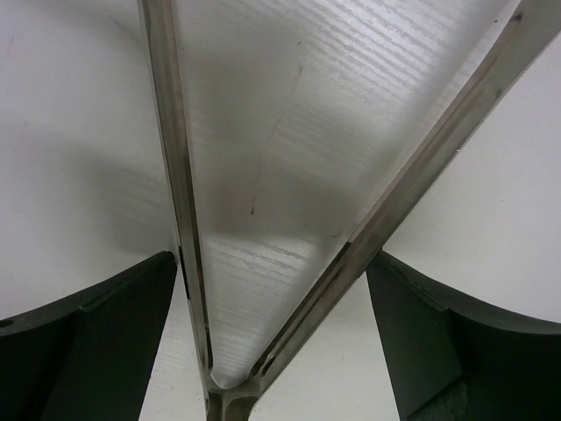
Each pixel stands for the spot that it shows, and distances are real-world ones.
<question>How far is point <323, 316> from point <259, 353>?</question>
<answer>approximately 4.1 centimetres</answer>
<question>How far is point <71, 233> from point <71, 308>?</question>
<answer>approximately 7.5 centimetres</answer>
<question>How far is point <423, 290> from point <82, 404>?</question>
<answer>approximately 9.0 centimetres</answer>
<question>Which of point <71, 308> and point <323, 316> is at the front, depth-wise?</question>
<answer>point <71, 308></answer>
